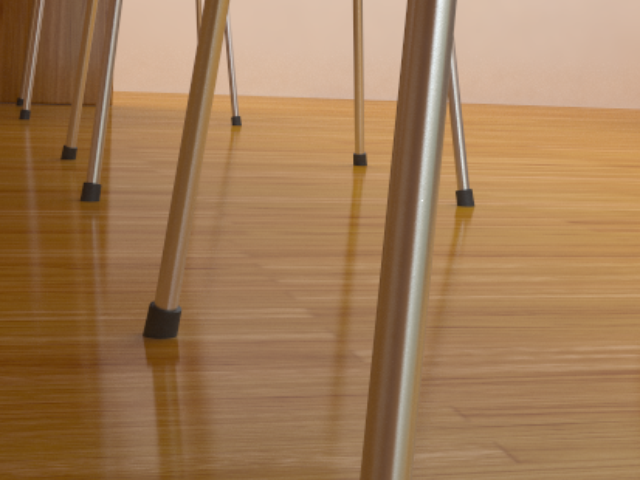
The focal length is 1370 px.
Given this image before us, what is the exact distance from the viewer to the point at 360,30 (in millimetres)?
1672

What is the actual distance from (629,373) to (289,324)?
0.19m

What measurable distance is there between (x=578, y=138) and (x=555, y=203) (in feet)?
3.61

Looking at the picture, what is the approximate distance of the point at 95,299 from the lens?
802 mm

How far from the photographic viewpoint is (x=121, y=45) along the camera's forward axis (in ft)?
11.7

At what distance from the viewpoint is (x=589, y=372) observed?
667 millimetres

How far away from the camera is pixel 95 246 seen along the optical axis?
994 millimetres

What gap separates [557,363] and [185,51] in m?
3.02

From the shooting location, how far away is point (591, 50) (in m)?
3.87

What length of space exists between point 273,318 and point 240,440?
234mm

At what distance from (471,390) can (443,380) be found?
0.07 ft

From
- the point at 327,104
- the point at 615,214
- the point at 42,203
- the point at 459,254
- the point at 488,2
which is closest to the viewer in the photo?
the point at 459,254

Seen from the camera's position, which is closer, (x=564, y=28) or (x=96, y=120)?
(x=96, y=120)

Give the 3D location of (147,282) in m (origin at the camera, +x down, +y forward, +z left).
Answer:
(0.03, 0.86, 0.11)

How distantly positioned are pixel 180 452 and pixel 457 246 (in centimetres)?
57

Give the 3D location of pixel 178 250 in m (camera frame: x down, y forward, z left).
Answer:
(0.00, 0.70, 0.07)

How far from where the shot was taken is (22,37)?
278 centimetres

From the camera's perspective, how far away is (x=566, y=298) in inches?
34.0

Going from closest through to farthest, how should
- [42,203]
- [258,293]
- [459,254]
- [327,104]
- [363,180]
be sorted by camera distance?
[258,293] → [459,254] → [42,203] → [363,180] → [327,104]

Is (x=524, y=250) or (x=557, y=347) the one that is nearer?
(x=557, y=347)

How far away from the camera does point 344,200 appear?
1.34 meters

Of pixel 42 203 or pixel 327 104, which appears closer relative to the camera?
pixel 42 203

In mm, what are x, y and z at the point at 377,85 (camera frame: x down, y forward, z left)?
(-423, 3748, -157)
